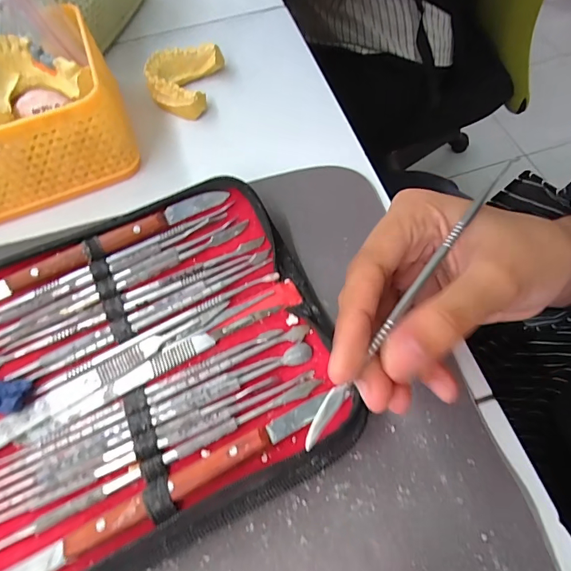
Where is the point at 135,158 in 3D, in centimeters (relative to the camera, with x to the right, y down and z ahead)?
(-10.4, -9.0, 31.2)

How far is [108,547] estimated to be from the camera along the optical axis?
0.602 feet

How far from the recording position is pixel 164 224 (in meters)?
0.255

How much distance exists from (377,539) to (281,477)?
0.046 metres

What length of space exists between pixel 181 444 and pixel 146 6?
0.431 metres

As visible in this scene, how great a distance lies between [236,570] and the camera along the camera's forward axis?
0.596 ft

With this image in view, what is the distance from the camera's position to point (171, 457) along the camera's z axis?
19.9cm

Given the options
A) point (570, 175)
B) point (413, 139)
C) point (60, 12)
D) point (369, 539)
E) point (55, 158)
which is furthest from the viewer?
point (570, 175)

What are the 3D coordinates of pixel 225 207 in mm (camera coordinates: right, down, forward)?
(-35, -47, 260)

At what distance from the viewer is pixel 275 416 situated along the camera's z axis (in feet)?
0.669

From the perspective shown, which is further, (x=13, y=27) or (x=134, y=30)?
(x=134, y=30)

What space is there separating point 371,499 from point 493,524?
5.1 cm

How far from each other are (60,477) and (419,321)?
17.0cm

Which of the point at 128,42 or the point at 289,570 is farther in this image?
the point at 128,42

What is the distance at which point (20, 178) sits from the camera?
0.930 feet

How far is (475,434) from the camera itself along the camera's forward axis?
0.195 meters

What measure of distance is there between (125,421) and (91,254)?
94 mm

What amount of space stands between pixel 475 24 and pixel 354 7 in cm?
28.0

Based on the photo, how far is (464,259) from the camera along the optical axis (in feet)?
0.560

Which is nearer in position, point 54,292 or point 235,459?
point 235,459

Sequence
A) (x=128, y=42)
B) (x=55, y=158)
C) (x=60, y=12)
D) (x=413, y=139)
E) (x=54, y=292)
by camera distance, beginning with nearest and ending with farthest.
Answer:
(x=54, y=292) < (x=55, y=158) < (x=60, y=12) < (x=128, y=42) < (x=413, y=139)

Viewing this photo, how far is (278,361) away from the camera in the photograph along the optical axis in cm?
22.0

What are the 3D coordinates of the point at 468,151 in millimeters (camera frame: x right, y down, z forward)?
(583, -428, 1301)
